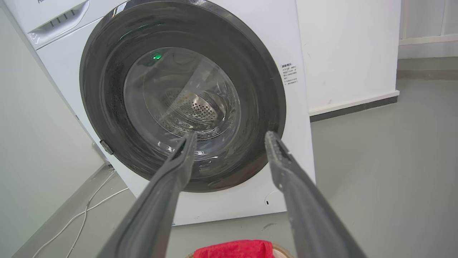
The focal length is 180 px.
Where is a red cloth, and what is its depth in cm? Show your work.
Pixel: (242, 248)
Opposite edges: (199, 249), (272, 249)
Size in pixels = 272 - 199 = 73 px
Real size: about 18.8 cm
Depth = focal length * real size / size in pixels = 180 * 18.8 / 73 = 46.4 cm
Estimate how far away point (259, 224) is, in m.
0.64
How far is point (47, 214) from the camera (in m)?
0.92
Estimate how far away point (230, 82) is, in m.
0.40
